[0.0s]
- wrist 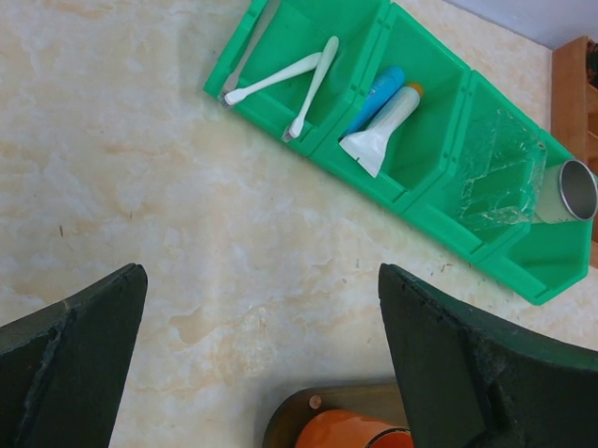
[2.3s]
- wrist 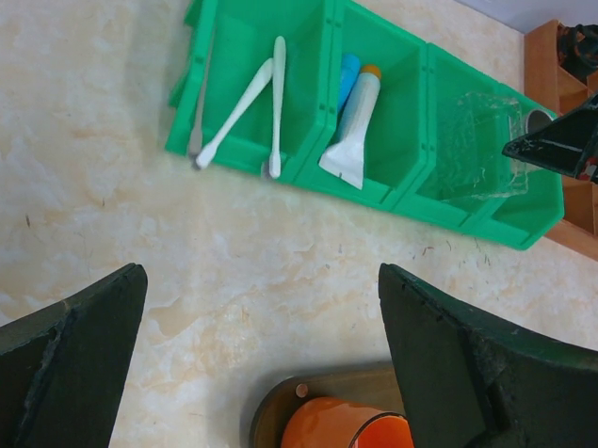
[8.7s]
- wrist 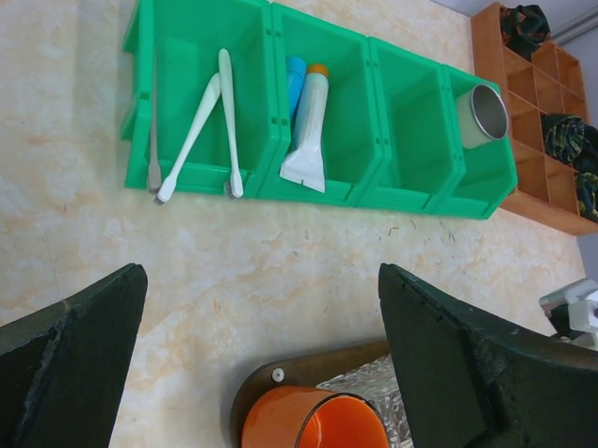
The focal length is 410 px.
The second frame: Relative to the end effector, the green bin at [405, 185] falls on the right.
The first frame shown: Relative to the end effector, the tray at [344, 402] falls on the right.
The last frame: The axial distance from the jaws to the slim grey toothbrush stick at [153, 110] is 19 cm.
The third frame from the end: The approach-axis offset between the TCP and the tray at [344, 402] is 3 cm.
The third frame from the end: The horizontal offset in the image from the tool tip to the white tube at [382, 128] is 12 cm right.
